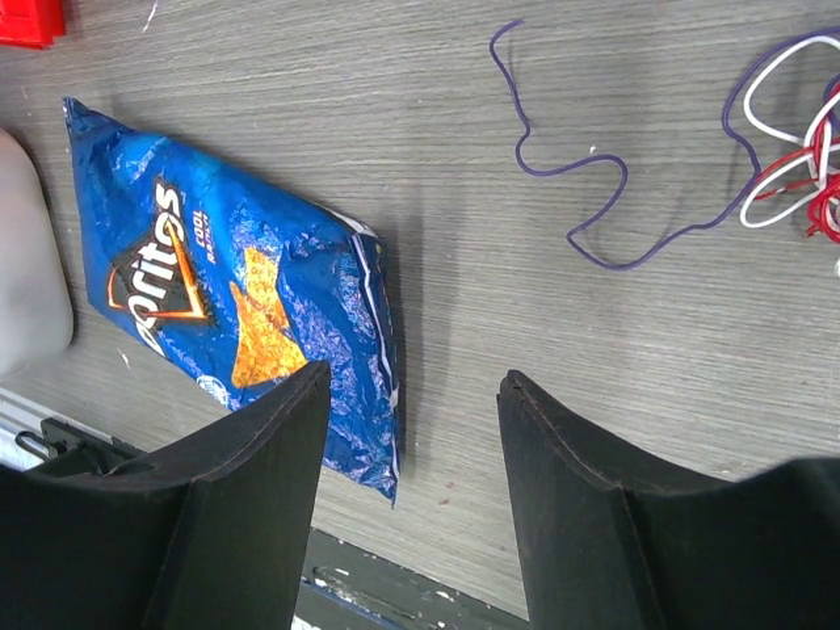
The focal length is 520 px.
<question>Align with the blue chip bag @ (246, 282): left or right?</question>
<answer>left</answer>
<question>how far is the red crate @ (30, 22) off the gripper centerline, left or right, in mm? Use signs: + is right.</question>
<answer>-269</answer>
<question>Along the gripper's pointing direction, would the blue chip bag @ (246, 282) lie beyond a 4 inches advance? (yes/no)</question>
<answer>yes</answer>
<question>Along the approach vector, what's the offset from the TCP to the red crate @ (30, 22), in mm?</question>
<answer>298</answer>
